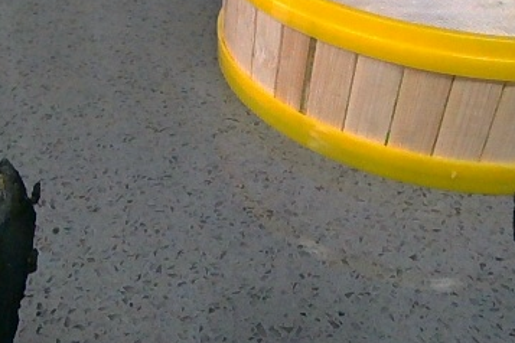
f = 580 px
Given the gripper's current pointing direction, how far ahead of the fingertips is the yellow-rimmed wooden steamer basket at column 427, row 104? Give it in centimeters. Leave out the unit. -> 10.0
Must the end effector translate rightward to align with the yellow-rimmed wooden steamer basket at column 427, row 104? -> Yep
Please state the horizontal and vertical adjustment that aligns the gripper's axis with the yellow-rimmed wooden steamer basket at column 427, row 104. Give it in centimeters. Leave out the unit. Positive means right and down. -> 6.7, 4.4
